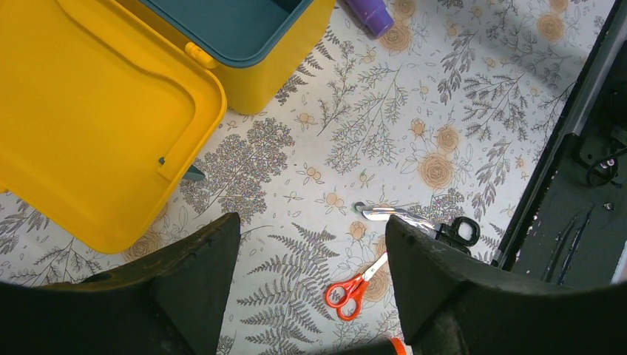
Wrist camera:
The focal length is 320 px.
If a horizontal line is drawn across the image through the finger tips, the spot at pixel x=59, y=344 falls below it.
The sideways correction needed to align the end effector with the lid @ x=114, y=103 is 157 mm to the left.
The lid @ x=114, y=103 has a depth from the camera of 250 mm.
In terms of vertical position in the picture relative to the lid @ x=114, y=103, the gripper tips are further down.
